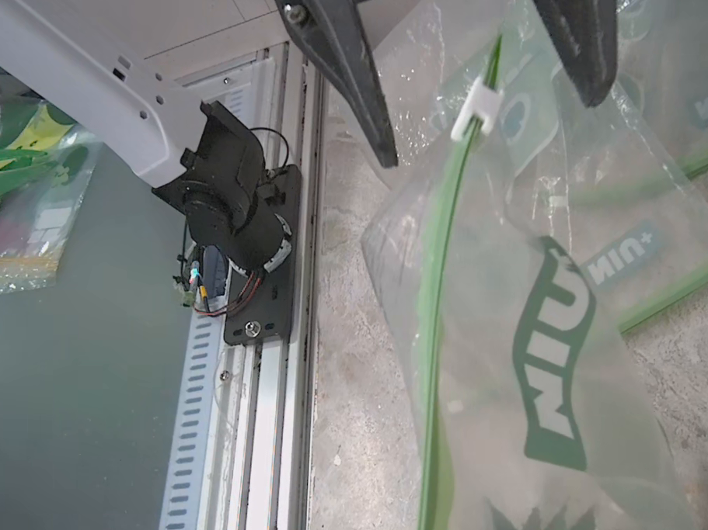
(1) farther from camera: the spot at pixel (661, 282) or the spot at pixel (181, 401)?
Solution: the spot at pixel (181, 401)
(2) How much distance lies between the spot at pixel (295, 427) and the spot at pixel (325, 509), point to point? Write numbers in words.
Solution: seventy-eight millimetres
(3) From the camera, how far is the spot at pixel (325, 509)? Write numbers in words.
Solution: four hundred twenty millimetres
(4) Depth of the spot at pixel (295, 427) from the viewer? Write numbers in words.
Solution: four hundred seventy-one millimetres
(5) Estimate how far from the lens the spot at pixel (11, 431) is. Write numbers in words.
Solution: six hundred five millimetres
